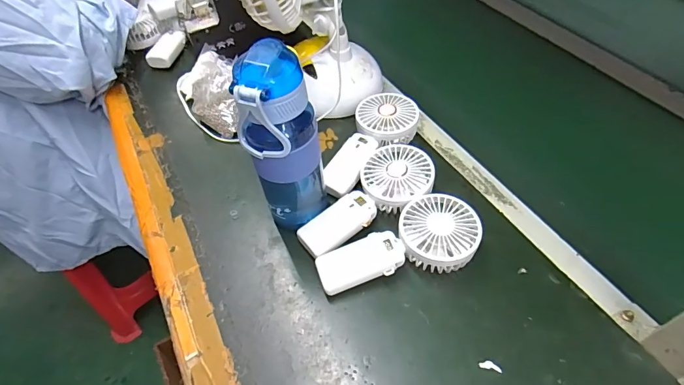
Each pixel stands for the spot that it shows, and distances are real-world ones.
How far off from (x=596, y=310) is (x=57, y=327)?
4.545 feet

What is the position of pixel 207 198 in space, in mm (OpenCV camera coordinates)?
(-179, 8, 537)

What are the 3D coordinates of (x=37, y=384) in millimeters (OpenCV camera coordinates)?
(-832, 524, 1099)

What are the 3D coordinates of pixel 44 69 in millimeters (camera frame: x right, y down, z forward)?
(-451, -186, 609)

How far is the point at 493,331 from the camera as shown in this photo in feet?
1.337

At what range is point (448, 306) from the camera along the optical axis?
1.399 ft

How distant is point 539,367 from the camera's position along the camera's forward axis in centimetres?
38.3

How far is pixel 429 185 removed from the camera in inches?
18.84

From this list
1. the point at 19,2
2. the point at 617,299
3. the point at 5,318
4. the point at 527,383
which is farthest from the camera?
the point at 5,318

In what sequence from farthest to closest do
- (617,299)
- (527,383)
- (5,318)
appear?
(5,318) → (617,299) → (527,383)

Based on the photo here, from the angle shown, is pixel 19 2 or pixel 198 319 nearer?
pixel 198 319

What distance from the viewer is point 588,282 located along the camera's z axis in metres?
0.438

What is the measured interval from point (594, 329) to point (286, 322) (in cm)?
31.1

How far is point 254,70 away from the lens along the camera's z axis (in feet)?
1.128

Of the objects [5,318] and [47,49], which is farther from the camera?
[5,318]

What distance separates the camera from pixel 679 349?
35.4cm

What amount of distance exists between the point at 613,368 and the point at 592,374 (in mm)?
21

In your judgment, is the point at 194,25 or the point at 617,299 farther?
the point at 194,25

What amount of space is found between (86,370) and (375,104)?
1.084 metres

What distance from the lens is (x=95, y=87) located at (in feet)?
2.207

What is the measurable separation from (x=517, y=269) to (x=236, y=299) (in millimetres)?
314

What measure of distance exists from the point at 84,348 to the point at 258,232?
0.969 meters

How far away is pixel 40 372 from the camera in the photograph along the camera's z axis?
111.8 cm
